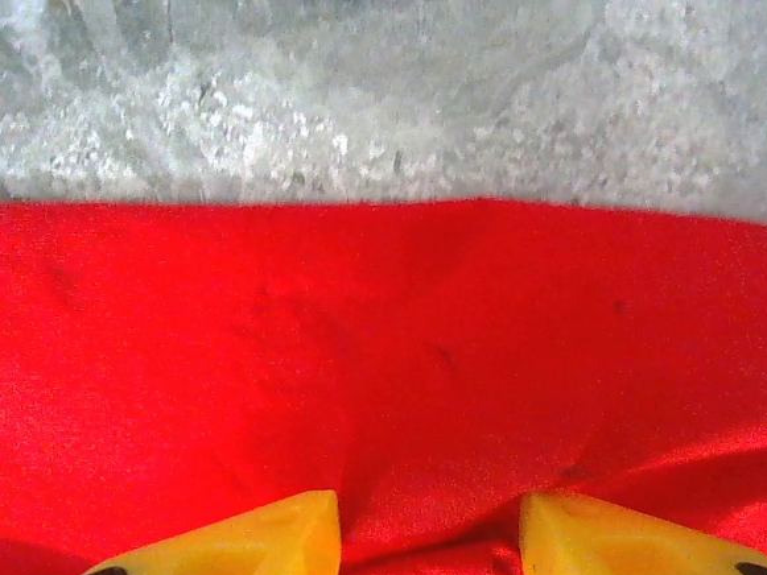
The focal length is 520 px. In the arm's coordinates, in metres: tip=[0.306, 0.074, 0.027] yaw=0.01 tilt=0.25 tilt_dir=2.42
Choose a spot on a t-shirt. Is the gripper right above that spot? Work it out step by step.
T-shirt: at (423, 343)
Going straight down, the gripper lands at: (435, 492)
Error right in the image ≈ -0.003 m
Error up in the image ≈ 0.029 m
Image right, in the arm's axes = (cos(yaw), sin(yaw)) = (cos(0.01), sin(0.01)) = (1.000, 0.010)
Image up, in the arm's axes = (-sin(yaw), cos(yaw)) = (-0.010, 1.000)
Move = error right × image right + error up × image up = -0.003 × (1.000, 0.010) + 0.029 × (-0.010, 1.000) = (-0.003, 0.029) m
Target = tip + move = (0.306, 0.074) + (-0.003, 0.029) = (0.303, 0.103) m
Distance to move = √((-0.003)² + 0.029²) = 0.029 m
Lined up (within 0.02 m)? 0.029 ≥ 0.02, so no
